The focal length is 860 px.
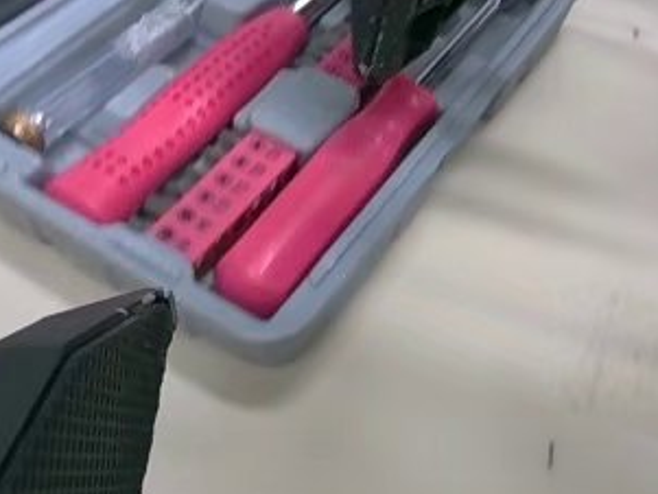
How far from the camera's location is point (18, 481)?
65mm

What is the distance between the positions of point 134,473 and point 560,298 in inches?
6.76

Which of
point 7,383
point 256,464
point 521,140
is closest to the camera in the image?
point 7,383

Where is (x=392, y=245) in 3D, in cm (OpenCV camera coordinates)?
(1.9, 0.0, 24.6)

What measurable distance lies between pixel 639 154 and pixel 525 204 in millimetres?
49

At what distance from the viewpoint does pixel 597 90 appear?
0.964ft

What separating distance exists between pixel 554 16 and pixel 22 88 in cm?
17.1

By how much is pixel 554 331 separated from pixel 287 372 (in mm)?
74

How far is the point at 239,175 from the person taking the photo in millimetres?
235

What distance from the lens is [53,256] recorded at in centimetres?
23.6

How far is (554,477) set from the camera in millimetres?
208

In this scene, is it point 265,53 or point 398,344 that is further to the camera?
point 265,53

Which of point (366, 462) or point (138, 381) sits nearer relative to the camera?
point (138, 381)

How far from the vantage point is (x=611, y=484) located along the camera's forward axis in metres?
0.207

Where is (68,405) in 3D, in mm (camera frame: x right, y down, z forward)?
(-21, 13, 74)

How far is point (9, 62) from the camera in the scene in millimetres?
252

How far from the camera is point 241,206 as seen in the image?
0.229 metres

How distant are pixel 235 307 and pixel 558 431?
0.087m

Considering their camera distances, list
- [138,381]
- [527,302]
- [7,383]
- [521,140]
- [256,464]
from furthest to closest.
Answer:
[521,140] → [527,302] → [256,464] → [138,381] → [7,383]

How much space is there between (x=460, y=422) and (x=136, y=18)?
0.161 metres

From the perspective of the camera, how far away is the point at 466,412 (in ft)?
0.713

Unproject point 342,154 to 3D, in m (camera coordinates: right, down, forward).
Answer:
(0.004, -0.026, 0.239)

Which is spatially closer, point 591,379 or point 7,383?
point 7,383
